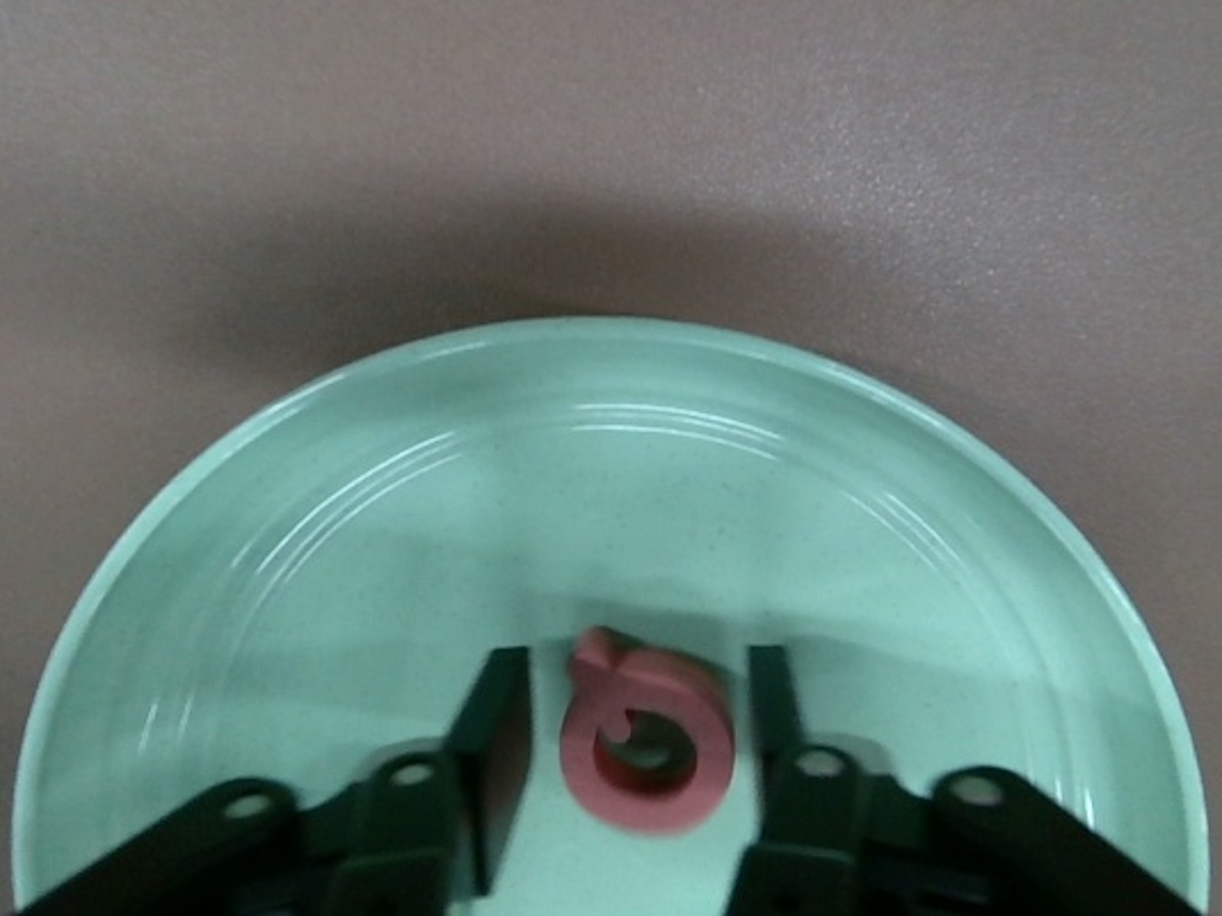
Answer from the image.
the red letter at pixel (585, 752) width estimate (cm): 2.9
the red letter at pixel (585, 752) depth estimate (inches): 5.8
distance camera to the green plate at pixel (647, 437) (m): 0.156
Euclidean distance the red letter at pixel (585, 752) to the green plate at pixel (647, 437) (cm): 5.4
